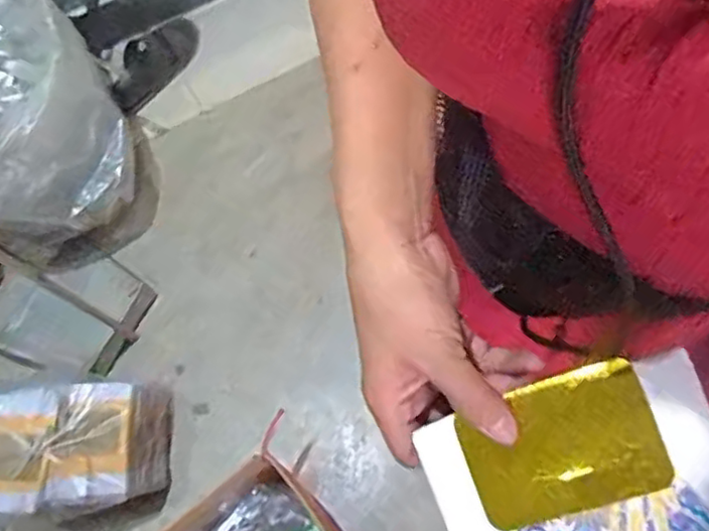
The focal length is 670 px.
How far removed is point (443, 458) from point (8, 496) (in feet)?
3.087

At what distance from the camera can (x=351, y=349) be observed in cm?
128.7

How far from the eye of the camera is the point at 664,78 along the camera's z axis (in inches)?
6.97

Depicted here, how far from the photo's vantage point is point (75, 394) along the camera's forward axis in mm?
1108

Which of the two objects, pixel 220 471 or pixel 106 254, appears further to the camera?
pixel 106 254

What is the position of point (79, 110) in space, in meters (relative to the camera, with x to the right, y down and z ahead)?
(-0.521, -0.293, 1.302)

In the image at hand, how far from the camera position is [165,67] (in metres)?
1.575

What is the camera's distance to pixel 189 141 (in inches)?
59.83

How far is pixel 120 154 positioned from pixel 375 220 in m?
1.105

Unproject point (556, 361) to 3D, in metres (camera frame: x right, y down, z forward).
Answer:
(0.152, 0.072, 0.502)

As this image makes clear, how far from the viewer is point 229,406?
1.293 m

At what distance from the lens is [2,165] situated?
1.188m

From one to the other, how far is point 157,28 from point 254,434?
962 mm

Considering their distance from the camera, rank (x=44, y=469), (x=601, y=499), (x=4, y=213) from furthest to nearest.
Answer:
1. (x=4, y=213)
2. (x=44, y=469)
3. (x=601, y=499)

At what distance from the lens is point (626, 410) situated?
0.321 metres

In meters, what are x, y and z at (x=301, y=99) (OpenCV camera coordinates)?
(-0.120, -0.377, 1.549)

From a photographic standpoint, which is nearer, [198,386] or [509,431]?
[509,431]

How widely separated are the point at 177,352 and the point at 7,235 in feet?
1.293

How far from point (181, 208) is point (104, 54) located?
1.365 ft

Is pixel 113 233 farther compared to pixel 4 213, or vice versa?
pixel 113 233

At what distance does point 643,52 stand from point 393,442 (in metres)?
0.236

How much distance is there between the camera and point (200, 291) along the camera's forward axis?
54.04 inches

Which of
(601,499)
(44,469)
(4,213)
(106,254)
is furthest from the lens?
(106,254)
